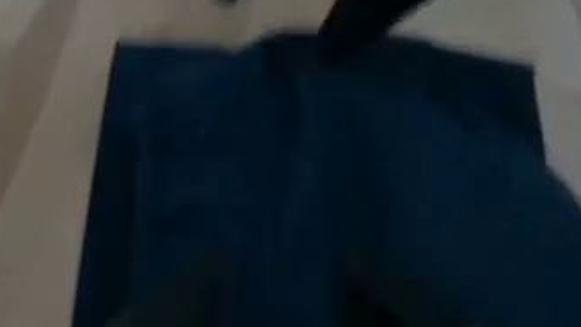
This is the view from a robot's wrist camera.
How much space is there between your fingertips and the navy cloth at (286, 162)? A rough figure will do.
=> 113 millimetres
